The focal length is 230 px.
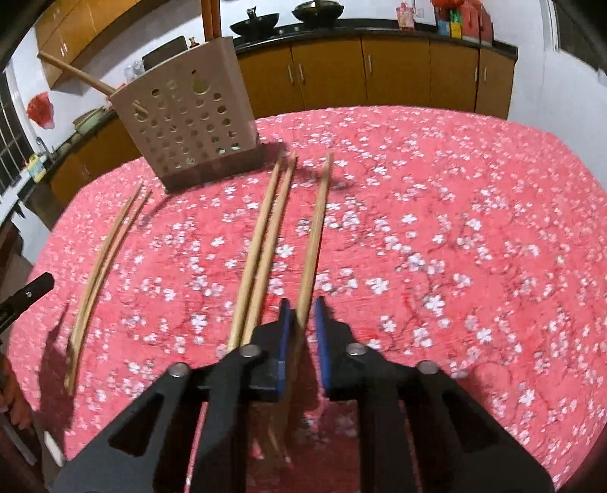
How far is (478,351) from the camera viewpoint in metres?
0.093

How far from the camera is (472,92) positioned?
96.9 cm

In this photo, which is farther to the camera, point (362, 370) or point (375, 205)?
point (375, 205)

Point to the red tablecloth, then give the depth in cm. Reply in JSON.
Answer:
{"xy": [455, 227], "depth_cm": 14.7}

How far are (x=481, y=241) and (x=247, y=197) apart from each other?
0.199 m

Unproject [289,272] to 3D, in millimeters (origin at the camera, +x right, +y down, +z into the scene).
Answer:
(-9, 17, 149)

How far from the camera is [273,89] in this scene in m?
1.089

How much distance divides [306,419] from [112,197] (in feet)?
1.383

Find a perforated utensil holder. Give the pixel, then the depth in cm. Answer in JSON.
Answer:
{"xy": [193, 117], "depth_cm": 18.0}

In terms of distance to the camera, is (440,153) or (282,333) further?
(440,153)

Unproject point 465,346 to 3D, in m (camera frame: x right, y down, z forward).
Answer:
(0.089, 0.055, 0.097)

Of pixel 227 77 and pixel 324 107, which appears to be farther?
pixel 324 107

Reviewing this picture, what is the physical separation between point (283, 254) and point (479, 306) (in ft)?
0.436

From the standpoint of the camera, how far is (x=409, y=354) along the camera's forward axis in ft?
0.340

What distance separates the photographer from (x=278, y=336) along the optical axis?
0.085m

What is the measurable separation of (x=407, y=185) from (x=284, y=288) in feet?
0.439

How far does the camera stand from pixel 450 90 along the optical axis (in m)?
1.000

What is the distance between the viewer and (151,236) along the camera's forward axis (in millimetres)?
201

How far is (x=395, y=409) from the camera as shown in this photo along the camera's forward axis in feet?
0.159
